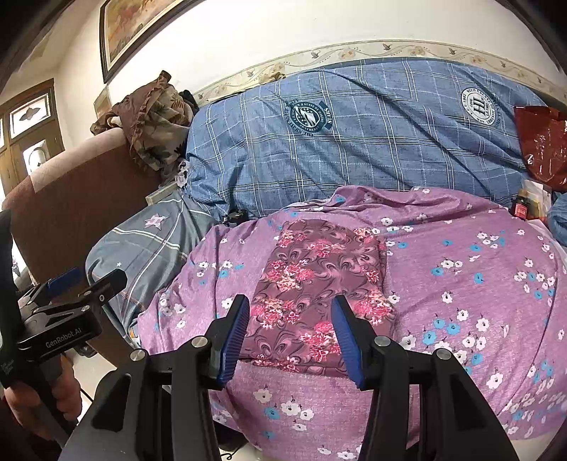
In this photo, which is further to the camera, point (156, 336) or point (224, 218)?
point (224, 218)

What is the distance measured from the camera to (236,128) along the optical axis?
65.5cm

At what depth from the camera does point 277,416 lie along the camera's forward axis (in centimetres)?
23.0

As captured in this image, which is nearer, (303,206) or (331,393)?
(331,393)

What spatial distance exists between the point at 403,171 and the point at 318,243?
0.336 m

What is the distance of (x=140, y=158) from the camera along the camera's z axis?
66.3 centimetres

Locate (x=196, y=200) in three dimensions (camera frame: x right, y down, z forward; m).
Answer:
(-0.333, -0.152, 0.736)

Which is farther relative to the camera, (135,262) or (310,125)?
(310,125)

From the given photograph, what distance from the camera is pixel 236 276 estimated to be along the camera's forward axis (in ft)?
1.490

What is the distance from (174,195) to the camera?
29.75 inches

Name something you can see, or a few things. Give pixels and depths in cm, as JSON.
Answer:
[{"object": "purple flowered bedspread", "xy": [460, 283], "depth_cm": 27.7}, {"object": "blue checked quilt", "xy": [354, 141], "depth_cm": 53.3}]

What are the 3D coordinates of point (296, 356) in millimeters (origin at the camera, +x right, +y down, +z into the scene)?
(11, 141, 246)

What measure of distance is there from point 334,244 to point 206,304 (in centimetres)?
27.1

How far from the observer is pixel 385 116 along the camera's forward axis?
48.3 cm

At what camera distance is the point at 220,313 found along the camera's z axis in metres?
0.373

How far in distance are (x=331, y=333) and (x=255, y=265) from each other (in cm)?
26.0

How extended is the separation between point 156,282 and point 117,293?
39.6 centimetres

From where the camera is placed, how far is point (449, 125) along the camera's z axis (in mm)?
395
